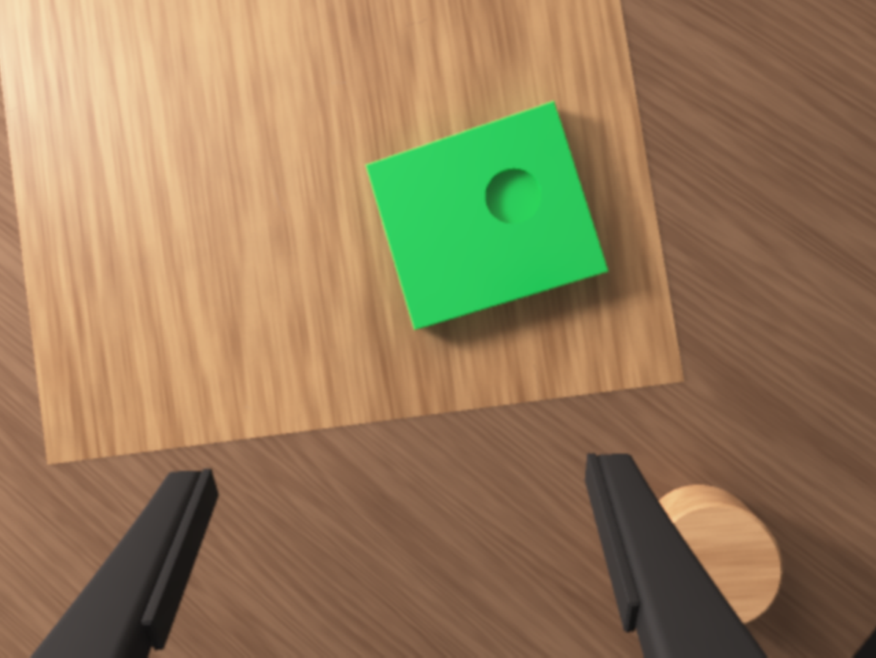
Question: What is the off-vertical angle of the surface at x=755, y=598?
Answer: 90 degrees.

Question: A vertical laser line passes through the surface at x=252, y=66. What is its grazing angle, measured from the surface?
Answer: 90 degrees.

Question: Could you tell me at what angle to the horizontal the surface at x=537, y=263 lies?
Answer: 0 degrees.

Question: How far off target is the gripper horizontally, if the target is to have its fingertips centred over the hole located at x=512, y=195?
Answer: 7 cm.

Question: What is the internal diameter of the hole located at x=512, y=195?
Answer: 2 cm.

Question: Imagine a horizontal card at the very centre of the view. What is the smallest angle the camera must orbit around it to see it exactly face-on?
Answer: 9 degrees.

